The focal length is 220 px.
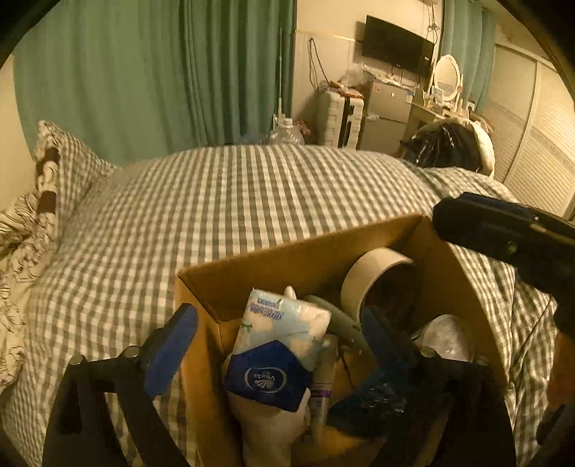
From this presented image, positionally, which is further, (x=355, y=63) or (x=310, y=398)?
(x=355, y=63)

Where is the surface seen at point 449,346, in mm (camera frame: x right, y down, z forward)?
(133, 78, 120)

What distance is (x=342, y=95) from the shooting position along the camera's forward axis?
128.0 centimetres

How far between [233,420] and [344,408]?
9.2 centimetres

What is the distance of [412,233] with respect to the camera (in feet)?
0.62

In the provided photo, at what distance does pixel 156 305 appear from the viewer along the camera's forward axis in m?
0.22

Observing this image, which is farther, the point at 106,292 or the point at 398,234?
the point at 106,292

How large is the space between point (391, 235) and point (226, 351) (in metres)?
0.19

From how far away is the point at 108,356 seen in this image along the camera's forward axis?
0.17m

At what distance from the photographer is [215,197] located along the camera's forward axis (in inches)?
13.39

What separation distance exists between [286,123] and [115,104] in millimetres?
1062

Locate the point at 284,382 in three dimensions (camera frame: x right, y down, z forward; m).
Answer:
(0.004, 0.083, 0.117)

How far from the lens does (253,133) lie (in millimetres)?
1876

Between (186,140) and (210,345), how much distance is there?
1.94m

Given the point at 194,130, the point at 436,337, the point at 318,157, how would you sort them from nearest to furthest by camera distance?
the point at 436,337 → the point at 318,157 → the point at 194,130

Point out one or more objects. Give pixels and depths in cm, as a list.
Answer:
- checked bedspread [252,201]: 32.8 cm
- Vinda tissue pack [280,345]: 12.4 cm
- small fridge [388,115]: 136.9 cm
- slim tube [323,374]: 16.8 cm
- open cardboard box [288,266]: 16.7 cm
- black bag [446,147]: 87.9 cm

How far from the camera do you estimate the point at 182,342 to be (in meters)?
0.09

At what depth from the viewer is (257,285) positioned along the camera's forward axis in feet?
0.57
